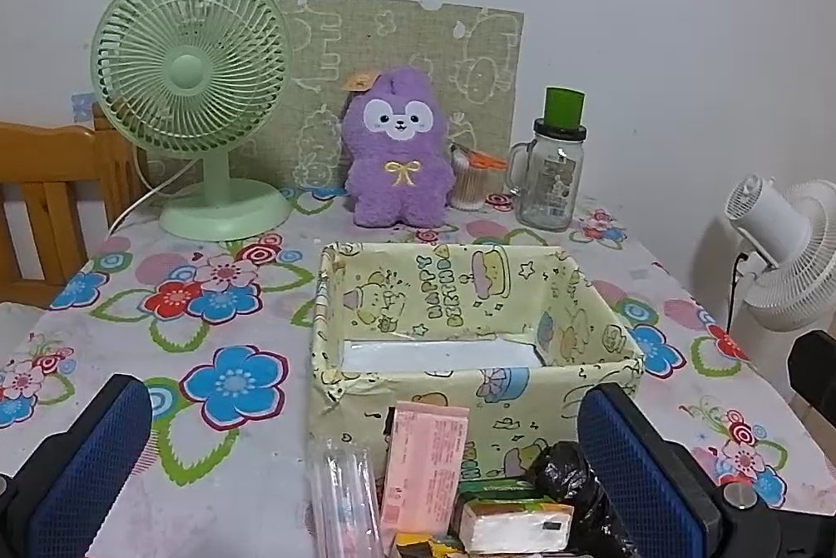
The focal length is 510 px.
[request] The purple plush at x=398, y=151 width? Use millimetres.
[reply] Approx. 130 mm.
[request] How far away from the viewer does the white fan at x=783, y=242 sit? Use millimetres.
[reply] Approx. 652 mm.
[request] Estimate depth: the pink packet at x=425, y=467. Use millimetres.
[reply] Approx. 254 mm.
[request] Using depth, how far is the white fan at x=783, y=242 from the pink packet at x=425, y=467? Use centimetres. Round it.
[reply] Approx. 79 cm.
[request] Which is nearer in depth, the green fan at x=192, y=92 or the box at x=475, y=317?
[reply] The box.
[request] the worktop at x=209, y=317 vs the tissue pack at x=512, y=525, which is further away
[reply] The worktop.
